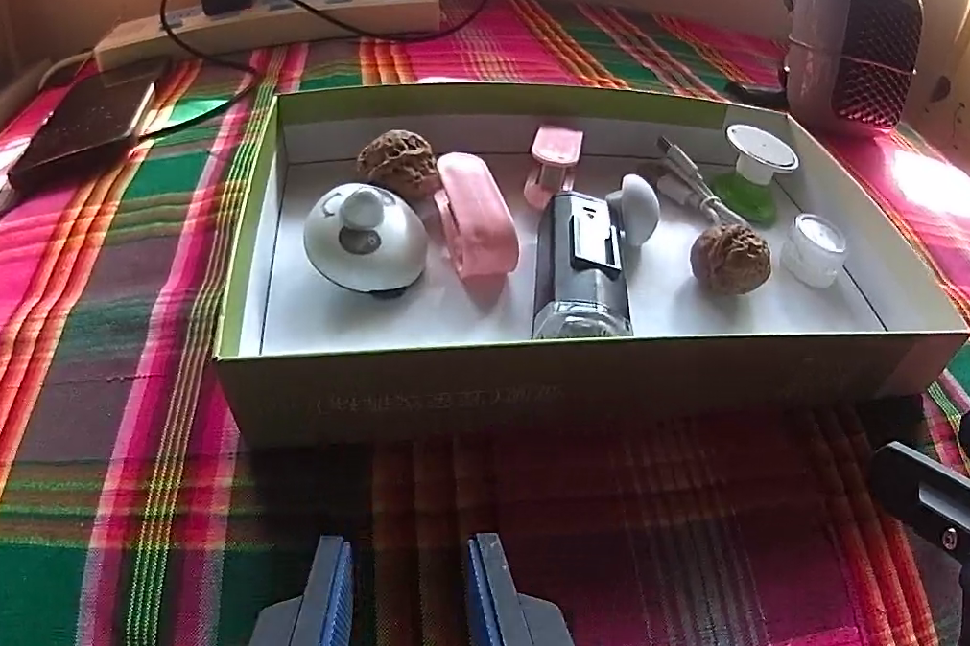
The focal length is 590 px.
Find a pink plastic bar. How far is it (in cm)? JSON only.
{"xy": [478, 224], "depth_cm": 17.6}
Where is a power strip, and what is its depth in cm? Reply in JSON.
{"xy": [397, 4], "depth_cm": 34.4}
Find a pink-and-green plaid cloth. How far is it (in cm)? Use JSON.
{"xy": [24, 501], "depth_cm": 14.6}
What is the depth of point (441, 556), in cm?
13.7
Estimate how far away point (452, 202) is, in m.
0.180
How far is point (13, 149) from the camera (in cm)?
28.8
